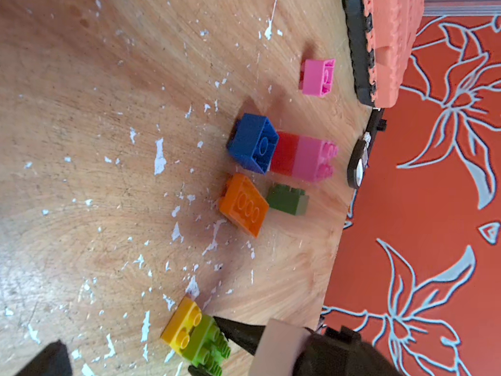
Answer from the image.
Input: Suppose a toss meant for the yellow lego brick at (x=188, y=317) hit the green brick at (x=287, y=199) instead. Did it go wide to the left or right of the target, as seen by the camera? Answer in JSON.
Output: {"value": "right"}
Input: Someone faces the lens and wants the yellow lego brick at (x=188, y=317). Starting from the green brick at (x=287, y=199), which way should they reach, their left or right? Answer in JSON.
Output: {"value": "right"}
Input: To crop the blue brick at (x=255, y=140) out of the photo while keeping the green brick at (x=287, y=199), which edge should you trim from: top or bottom? Answer in JSON.
Output: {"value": "top"}
